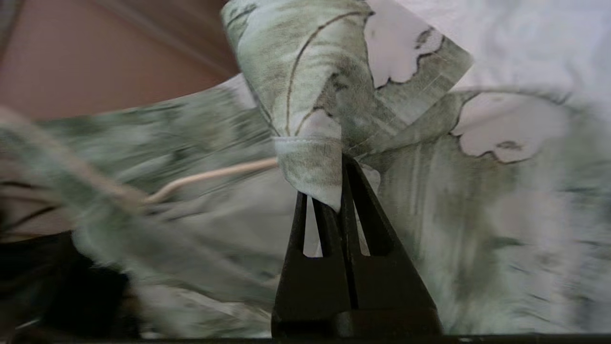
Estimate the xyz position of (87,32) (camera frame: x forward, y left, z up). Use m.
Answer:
(1.032, 0.742, 0.474)

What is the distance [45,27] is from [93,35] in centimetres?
12.8

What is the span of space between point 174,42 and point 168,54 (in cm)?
5.0

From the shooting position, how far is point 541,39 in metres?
0.367

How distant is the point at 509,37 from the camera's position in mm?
390

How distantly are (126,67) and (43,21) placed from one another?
0.252 m

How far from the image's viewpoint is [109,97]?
44.66 inches

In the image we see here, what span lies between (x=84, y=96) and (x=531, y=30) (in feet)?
4.282

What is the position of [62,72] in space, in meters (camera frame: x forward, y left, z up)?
(1.050, 0.841, 0.345)

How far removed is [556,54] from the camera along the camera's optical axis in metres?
0.353

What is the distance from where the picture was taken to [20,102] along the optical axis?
3.392 feet

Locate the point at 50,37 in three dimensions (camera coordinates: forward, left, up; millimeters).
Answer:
(1004, 842, 444)

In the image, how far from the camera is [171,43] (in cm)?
114.1

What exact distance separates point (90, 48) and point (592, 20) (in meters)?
1.309

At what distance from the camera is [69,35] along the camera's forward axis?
1.018 metres

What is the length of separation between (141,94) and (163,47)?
19.9 centimetres

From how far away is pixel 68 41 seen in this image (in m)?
1.025

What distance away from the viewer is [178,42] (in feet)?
3.770
